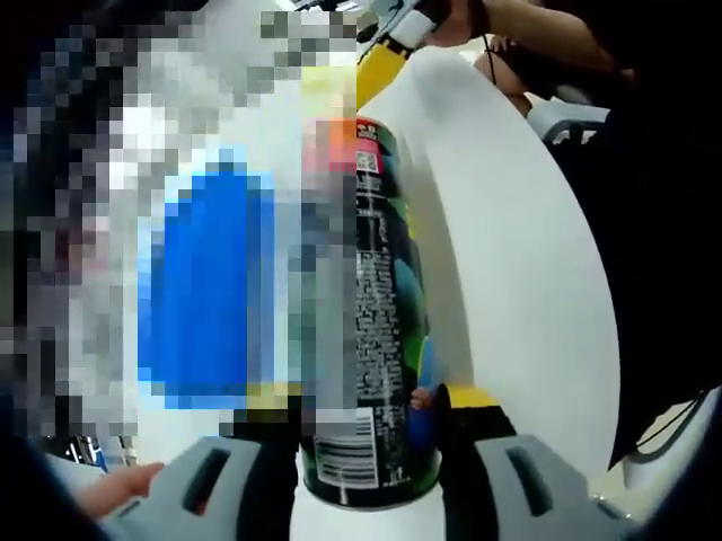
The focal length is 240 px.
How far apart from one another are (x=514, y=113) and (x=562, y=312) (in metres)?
0.186

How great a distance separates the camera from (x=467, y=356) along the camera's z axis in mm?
124

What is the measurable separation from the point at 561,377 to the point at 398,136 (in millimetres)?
231

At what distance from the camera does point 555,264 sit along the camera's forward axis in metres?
0.116

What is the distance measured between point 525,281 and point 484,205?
0.059 meters

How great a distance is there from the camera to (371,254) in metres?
0.097

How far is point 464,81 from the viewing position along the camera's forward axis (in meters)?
0.193

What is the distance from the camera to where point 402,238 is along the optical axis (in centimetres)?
10.7

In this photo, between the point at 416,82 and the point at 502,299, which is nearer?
the point at 502,299

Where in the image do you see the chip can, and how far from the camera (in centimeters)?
(378, 327), 8.7 centimeters

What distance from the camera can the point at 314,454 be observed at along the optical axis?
70mm

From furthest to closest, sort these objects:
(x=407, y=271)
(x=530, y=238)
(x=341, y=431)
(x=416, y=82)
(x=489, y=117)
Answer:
(x=416, y=82), (x=489, y=117), (x=530, y=238), (x=407, y=271), (x=341, y=431)

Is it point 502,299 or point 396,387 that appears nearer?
point 396,387

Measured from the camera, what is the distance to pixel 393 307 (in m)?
0.092

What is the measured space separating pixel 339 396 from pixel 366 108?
289mm

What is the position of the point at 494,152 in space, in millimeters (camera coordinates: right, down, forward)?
(101, -99, 154)

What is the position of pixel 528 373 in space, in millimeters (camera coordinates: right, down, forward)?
(91, 56, 106)

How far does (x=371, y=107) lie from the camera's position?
230 mm
